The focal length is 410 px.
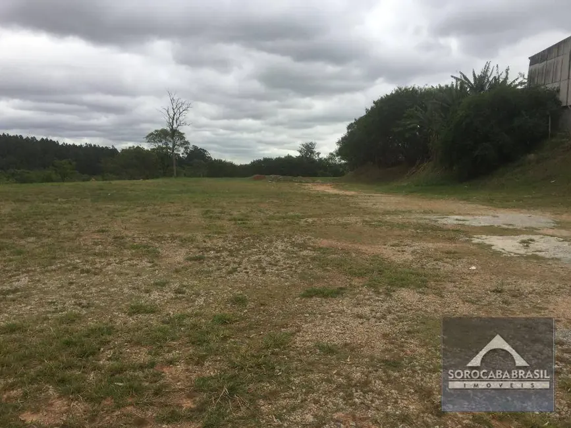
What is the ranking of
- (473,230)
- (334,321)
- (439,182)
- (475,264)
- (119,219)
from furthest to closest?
(439,182)
(119,219)
(473,230)
(475,264)
(334,321)

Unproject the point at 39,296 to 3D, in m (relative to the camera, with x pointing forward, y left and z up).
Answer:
(4.78, 2.85, -0.96)

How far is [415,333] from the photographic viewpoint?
12.4 ft

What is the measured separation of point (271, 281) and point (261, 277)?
0.79 ft

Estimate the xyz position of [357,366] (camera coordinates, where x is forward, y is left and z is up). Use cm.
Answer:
(317, -55, -117)

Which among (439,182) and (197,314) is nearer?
(197,314)

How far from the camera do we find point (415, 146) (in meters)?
37.3

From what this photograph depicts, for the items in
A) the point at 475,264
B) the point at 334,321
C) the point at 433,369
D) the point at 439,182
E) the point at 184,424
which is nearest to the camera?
the point at 184,424

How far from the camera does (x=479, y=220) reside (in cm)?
1136

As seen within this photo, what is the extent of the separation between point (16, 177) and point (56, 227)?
48711mm

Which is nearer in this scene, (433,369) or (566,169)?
(433,369)

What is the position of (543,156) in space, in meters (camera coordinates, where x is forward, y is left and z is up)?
(21.86, -13.68, 3.06)

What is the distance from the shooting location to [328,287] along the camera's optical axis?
5.22 meters

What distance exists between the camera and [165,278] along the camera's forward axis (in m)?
5.62

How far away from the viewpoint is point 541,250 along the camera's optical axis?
7.35 metres

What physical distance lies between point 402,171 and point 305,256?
33.7 m

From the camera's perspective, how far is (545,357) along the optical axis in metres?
3.24

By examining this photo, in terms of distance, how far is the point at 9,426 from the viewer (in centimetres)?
243

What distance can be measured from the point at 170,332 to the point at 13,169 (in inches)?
2845

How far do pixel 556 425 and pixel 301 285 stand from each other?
321 centimetres

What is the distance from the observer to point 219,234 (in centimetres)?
925

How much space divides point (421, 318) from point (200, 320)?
221 centimetres
